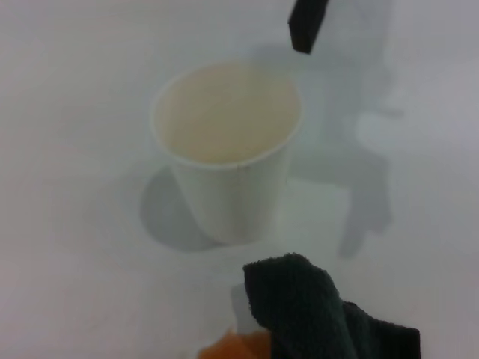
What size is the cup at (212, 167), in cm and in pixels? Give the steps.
Real size ≈ 9.3 cm
Endpoints: (198, 226), (238, 63)
Size in pixels = √((238 − 198)² + (226 − 63)²) = 168 px
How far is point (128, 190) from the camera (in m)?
0.287
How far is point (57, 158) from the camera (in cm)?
30.8
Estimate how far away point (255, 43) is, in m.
0.373
